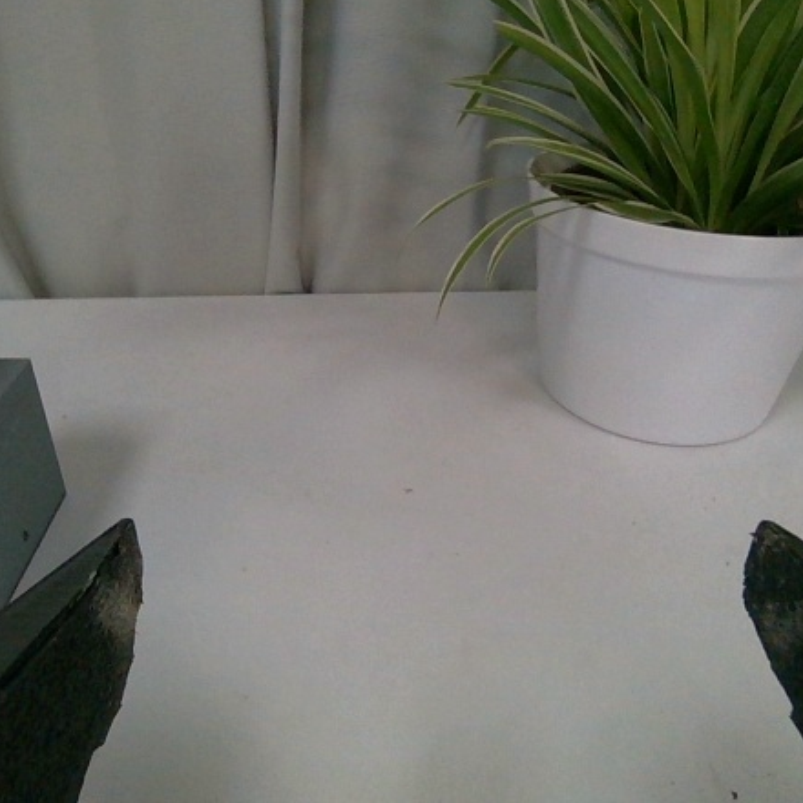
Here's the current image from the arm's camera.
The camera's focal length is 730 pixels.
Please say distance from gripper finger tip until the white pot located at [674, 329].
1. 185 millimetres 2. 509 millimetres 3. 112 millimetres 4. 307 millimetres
4
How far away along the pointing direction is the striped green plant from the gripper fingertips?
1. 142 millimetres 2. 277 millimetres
2
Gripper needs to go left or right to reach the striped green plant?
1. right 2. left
1
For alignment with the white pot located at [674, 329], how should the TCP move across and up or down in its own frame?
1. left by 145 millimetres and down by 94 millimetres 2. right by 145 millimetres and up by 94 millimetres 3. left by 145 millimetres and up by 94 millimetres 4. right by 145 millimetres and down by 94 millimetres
4
